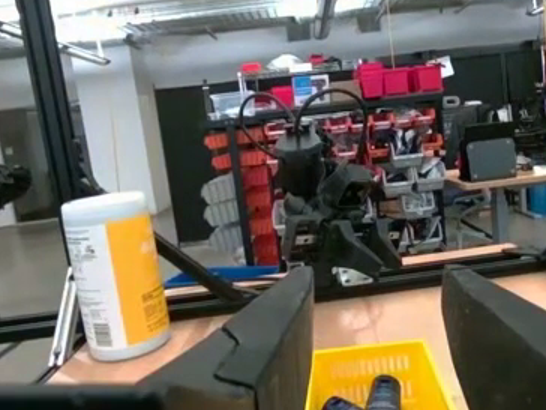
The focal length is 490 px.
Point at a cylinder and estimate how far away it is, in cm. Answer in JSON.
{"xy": [108, 229], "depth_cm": 60.9}
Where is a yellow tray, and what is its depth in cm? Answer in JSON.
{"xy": [345, 367], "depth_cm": 46.5}
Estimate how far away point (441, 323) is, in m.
0.63
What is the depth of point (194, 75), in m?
5.30
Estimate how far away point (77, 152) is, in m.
0.71
